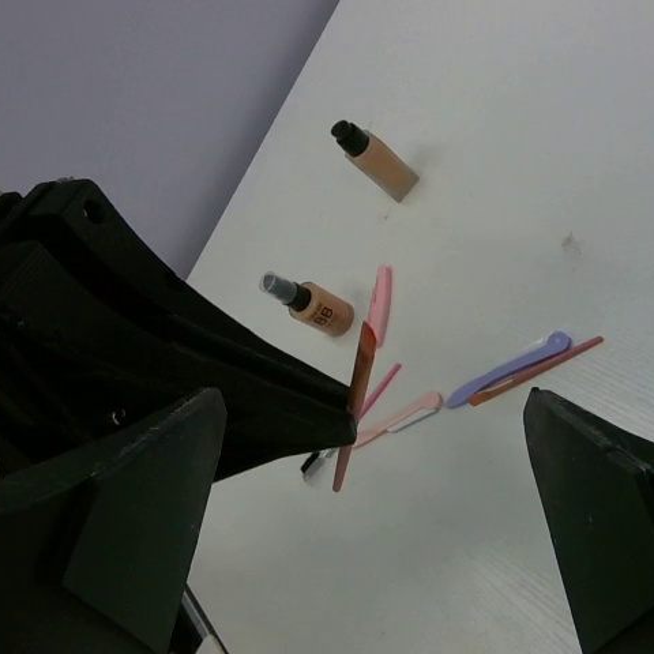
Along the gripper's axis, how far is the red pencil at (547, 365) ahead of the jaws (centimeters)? About 14.3 cm, forward only.
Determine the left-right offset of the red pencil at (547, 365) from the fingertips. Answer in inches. My estimate is 4.8 in right.
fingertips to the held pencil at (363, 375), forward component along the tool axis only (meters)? Something like 0.036 m.
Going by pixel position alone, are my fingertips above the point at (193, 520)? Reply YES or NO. YES.
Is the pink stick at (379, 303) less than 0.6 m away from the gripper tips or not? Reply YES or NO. YES
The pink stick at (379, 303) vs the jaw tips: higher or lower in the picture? In the picture, the pink stick at (379, 303) appears higher than the jaw tips.
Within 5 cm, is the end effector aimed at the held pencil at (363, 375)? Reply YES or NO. YES
